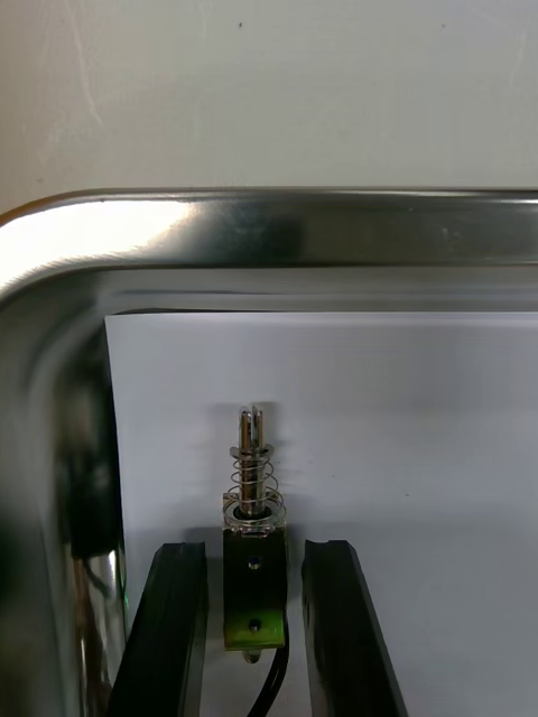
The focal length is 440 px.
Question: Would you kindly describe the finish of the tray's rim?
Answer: Smooth, shiny metal

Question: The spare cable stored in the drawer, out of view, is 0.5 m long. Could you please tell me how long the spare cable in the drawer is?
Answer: 0.5 m

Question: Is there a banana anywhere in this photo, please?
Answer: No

Question: How far back from the lens is the metal tray at (280, 224) in centimeters? Digits only.
Answer: 6.8

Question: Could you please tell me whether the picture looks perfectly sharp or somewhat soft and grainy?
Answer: Somewhat soft and grainy

